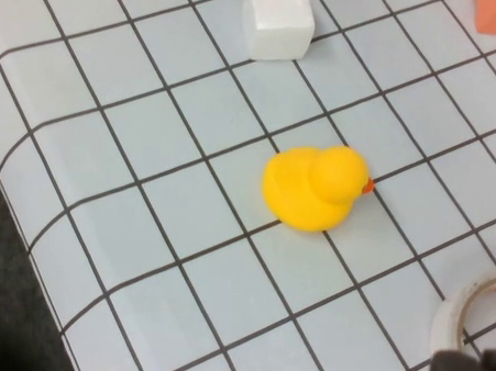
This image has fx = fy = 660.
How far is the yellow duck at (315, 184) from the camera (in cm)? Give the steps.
True size ≈ 4.6 cm
Endpoints: (315, 147), (317, 231)
Size in the image = sqrt((317 - 315)^2 + (231 - 147)^2) = 84 px
Distance from the camera = focal length * true size / size in the image = 660 * 4.6 / 84 = 36.1 cm
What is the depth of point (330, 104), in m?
0.401
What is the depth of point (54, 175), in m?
0.360
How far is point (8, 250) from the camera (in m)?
1.051
